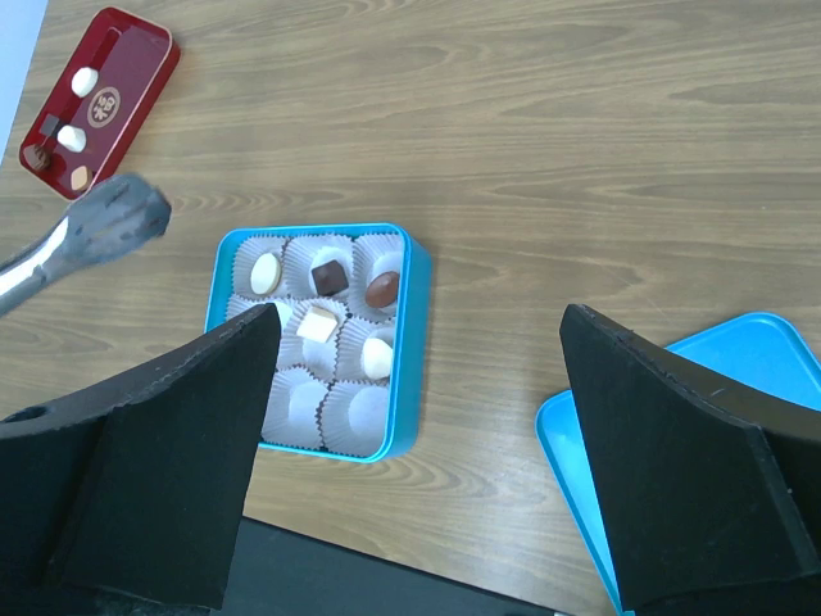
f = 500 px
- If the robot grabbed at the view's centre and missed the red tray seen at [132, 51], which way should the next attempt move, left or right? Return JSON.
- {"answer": "left"}
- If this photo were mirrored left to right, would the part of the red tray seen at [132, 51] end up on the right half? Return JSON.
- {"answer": "yes"}
